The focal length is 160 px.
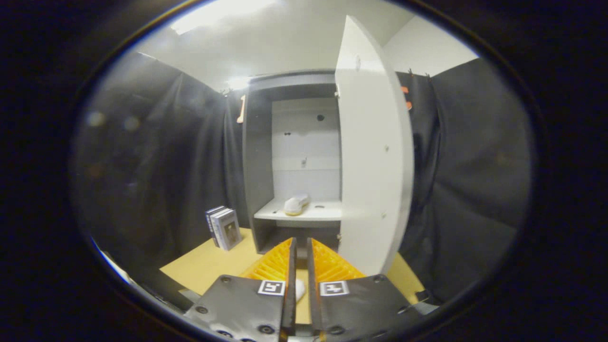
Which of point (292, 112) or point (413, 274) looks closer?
point (413, 274)

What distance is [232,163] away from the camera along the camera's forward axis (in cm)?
102.4

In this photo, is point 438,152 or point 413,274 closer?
point 413,274

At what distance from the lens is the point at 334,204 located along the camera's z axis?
68.1 cm

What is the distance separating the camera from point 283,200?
0.762m

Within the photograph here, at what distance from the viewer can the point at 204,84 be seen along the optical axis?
2.341 feet

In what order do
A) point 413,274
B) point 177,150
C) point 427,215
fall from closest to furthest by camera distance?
point 413,274 < point 177,150 < point 427,215

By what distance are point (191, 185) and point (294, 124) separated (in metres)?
0.738

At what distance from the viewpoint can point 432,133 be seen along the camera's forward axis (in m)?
0.717

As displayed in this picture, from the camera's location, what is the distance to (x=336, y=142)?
763 millimetres

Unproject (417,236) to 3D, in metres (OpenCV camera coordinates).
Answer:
(0.815, 0.505, 0.867)

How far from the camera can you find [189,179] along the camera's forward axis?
736mm

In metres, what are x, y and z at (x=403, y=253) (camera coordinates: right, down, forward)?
(0.748, 0.694, 0.916)

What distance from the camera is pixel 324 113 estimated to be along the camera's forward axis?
752mm

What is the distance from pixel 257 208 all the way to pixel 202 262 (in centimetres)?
48.3

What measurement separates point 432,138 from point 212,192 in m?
1.518

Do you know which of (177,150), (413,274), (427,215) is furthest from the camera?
(427,215)

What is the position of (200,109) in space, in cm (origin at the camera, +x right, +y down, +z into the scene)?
(-71.5, -51.1, 75.3)

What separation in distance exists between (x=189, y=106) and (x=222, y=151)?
1.565 ft

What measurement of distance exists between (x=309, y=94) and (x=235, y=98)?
748 millimetres

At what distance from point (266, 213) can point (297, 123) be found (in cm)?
53.5

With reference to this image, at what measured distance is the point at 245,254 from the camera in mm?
683

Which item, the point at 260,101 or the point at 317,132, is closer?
the point at 260,101
